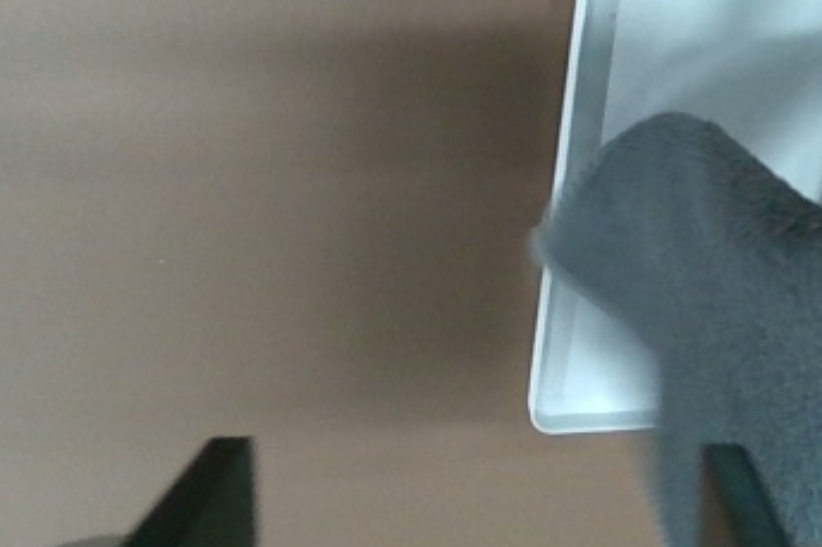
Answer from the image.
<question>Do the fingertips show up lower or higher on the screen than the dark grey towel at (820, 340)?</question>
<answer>lower</answer>
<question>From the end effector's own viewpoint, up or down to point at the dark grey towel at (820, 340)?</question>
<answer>up</answer>
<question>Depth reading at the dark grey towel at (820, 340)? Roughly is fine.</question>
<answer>189 millimeters</answer>
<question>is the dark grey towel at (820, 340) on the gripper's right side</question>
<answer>yes</answer>
